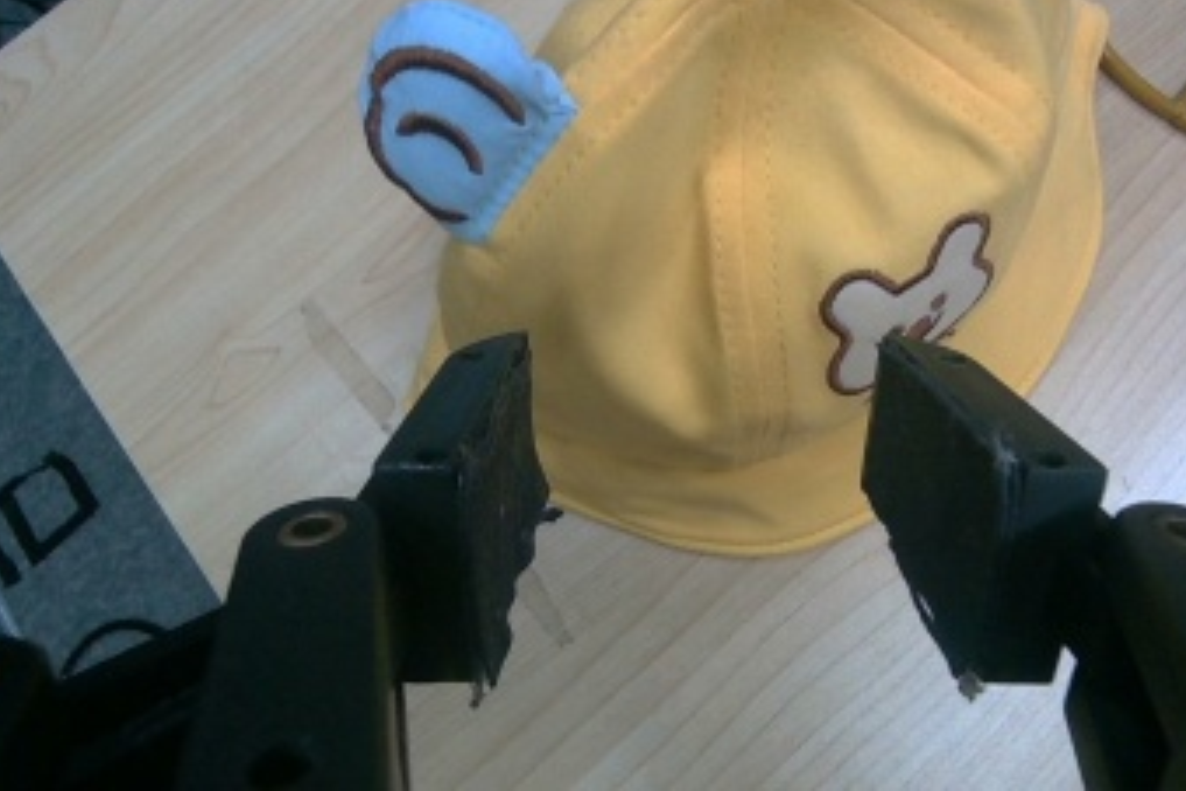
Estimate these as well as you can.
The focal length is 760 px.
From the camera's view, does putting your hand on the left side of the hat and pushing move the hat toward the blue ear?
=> No.
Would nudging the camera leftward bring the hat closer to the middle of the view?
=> No.
